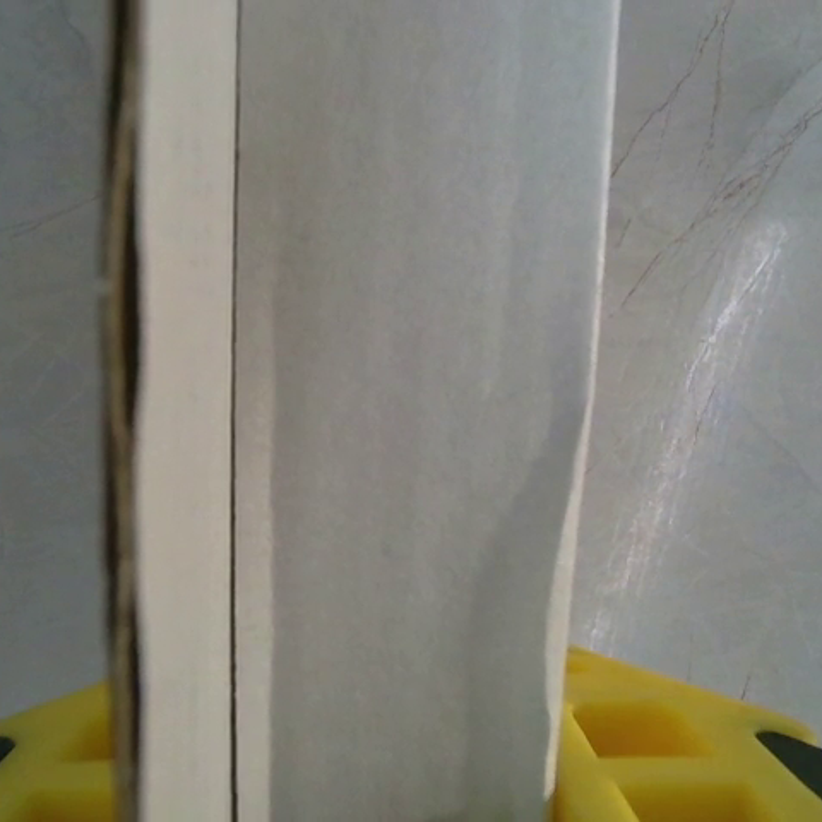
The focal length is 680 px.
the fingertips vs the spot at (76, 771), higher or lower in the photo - Higher.
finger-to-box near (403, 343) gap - 0.054 m.
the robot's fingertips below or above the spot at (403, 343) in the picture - Below.
